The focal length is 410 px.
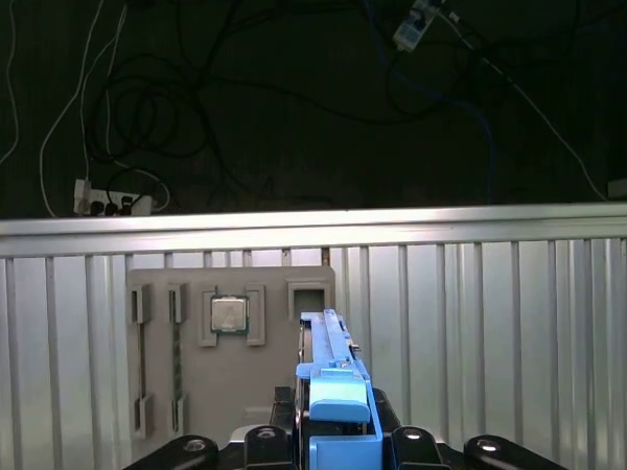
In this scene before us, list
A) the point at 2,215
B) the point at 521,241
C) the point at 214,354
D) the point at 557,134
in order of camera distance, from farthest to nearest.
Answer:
the point at 557,134, the point at 2,215, the point at 521,241, the point at 214,354

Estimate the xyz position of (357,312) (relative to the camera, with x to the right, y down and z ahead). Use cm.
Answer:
(4.6, 8.1, 42.7)

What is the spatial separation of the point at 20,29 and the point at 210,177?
2.393 feet

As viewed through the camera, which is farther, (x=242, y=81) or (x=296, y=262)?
(x=242, y=81)

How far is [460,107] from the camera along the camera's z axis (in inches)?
51.27

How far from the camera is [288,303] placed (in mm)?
395

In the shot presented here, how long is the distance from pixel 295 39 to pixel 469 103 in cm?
57.7

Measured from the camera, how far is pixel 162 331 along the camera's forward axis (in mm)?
404

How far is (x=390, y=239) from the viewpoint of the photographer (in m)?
0.429

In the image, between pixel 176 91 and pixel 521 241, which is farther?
pixel 176 91

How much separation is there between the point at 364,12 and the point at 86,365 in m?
1.255

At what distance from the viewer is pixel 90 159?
48.97 inches

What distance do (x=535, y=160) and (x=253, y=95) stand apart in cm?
90.8

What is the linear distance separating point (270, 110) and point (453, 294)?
98.6 cm

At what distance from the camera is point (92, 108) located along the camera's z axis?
124.7cm

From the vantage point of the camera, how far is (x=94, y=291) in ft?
1.355

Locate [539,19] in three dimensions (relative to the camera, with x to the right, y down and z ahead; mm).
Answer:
(712, -679, 1314)

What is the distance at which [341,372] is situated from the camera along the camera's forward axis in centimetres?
13.3

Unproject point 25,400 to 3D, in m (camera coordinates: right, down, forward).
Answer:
(-0.293, 0.168, 0.407)

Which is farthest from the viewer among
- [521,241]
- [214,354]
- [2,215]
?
[2,215]

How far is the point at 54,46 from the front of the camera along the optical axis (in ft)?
4.093

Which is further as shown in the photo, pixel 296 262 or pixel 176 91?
pixel 176 91

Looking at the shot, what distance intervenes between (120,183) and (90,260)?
924 millimetres
